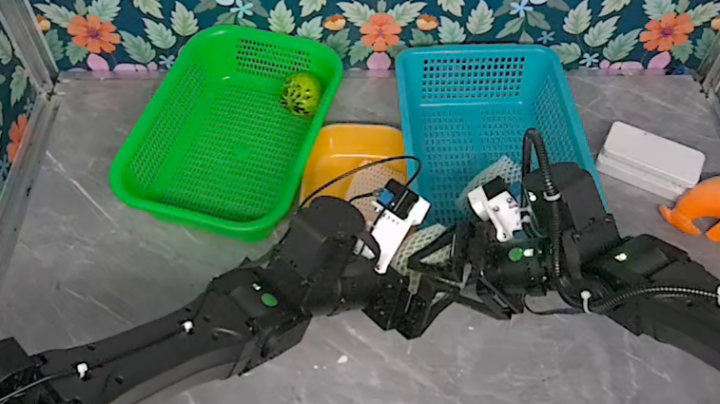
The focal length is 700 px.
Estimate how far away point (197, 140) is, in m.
1.130
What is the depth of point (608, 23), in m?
1.188
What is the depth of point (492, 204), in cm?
80.1
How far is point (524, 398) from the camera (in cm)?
87.6
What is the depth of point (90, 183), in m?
1.096
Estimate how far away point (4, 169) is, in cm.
115.0
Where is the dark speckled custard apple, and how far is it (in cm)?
(300, 95), 111.1 cm
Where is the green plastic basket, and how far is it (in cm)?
(219, 149), 111.7 cm
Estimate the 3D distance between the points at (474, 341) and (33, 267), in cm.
62.8
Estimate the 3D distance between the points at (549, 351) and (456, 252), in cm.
28.8
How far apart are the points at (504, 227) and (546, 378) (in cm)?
25.2
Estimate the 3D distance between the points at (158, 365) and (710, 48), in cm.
110.8
